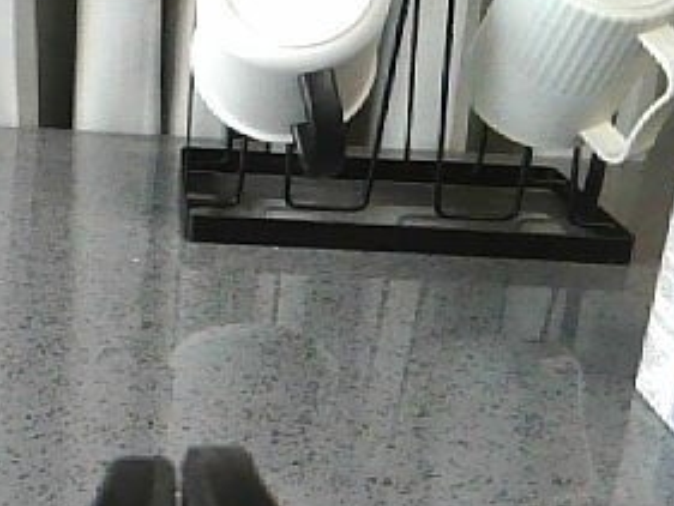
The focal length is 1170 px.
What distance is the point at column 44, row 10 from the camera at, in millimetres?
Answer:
The point at column 44, row 10 sits about 745 millimetres away.
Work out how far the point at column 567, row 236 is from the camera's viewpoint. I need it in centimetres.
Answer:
That's 59.9 centimetres.
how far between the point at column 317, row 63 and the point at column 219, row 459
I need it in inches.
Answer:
Looks like 16.2 inches.
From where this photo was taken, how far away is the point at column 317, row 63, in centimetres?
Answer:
Depth: 50.7 centimetres.
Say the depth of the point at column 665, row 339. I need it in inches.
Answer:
Around 17.7 inches.
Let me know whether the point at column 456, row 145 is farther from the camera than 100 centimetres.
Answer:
No.
